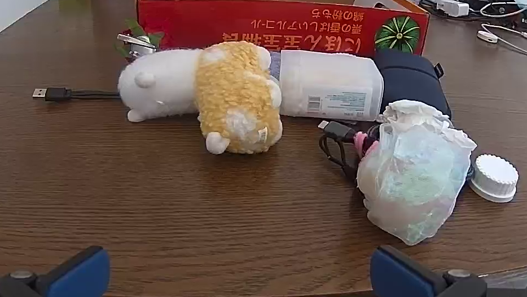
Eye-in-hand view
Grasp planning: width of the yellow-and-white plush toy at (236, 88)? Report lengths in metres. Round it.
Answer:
Approximately 0.06 metres
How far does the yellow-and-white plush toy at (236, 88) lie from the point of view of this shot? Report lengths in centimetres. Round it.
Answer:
Approximately 27 centimetres
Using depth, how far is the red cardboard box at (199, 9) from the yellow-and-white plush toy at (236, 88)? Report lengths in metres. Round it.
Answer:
Approximately 0.17 metres
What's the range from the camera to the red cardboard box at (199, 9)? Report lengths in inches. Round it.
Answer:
Approximately 16 inches
